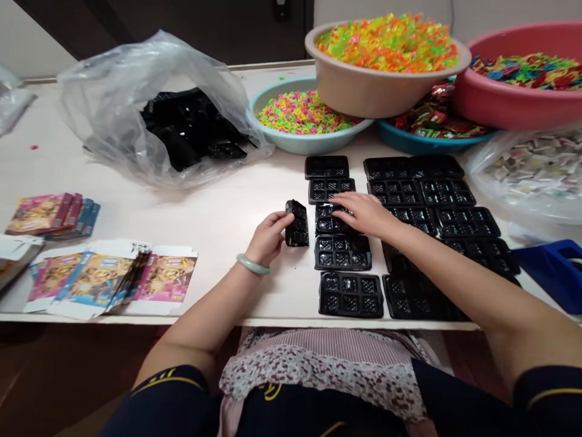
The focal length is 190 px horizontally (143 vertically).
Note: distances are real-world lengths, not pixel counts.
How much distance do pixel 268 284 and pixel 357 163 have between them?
0.47 metres

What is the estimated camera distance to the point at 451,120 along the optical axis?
466 millimetres

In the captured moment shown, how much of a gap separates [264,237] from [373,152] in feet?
1.54

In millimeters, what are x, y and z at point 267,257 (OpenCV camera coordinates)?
(-39, 87, 329)

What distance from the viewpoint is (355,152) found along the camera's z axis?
555 mm

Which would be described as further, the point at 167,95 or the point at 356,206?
the point at 167,95

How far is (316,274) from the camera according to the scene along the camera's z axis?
397mm

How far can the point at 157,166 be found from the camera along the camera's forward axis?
1.504ft

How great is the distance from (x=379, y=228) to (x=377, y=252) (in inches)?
5.35

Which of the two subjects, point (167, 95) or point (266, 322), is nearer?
point (266, 322)

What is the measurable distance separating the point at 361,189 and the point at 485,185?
0.866 feet

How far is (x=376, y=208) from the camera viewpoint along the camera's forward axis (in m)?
0.33

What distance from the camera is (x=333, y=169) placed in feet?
1.72

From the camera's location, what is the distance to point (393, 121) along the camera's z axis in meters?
0.47

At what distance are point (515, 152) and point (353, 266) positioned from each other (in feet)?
1.76

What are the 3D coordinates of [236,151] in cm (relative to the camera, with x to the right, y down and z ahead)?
(-14.7, -23.9, 52.2)

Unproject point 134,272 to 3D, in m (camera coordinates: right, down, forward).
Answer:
(-0.334, 0.154, 0.419)

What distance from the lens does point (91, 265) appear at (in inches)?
16.24

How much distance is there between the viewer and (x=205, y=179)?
20.77 inches

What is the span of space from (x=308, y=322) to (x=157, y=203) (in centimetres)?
51.8
